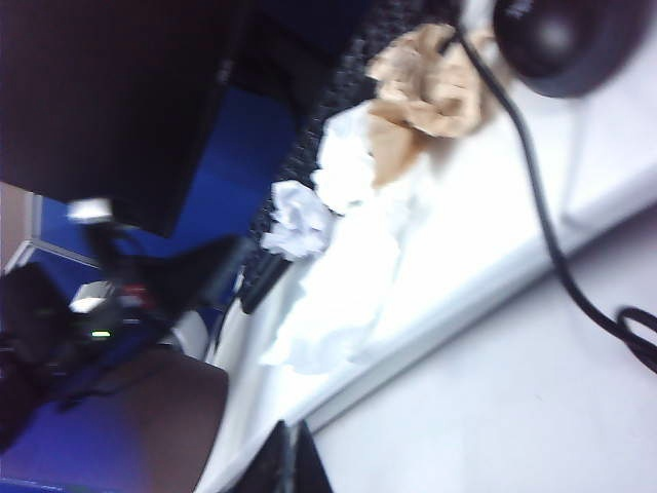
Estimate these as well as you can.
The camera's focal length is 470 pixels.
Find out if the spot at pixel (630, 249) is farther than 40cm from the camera No
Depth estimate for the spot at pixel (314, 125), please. Its depth is about 50.7cm.
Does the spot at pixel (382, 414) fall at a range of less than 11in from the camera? No
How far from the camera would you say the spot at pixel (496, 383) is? About 25.0cm from the camera.
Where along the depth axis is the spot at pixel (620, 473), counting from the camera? I'd estimate 17.8cm.
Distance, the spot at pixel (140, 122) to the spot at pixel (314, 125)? About 20.3cm, straight-line.
